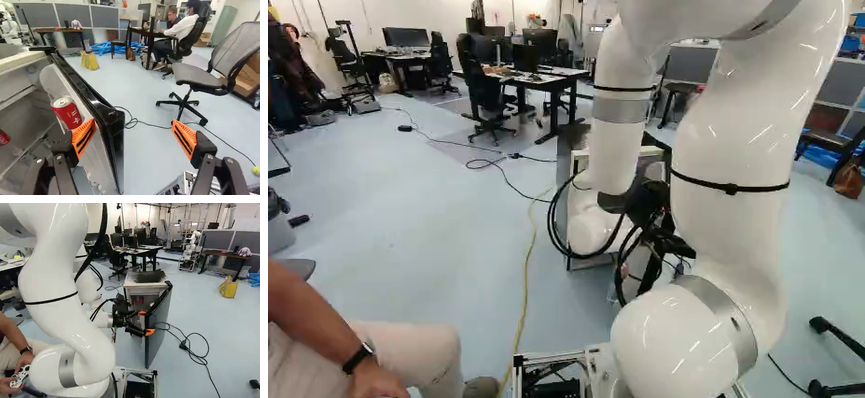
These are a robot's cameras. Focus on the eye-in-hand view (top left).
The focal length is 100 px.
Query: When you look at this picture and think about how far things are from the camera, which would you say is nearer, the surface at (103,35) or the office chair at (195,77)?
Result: office chair at (195,77)
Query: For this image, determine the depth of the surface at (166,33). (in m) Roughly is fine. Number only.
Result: 1.73
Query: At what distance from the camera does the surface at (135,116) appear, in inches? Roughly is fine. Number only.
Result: 48
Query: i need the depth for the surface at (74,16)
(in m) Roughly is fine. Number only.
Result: 2.48
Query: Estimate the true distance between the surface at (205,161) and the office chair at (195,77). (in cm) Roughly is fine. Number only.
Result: 99
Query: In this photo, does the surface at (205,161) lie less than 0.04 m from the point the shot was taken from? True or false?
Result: False.
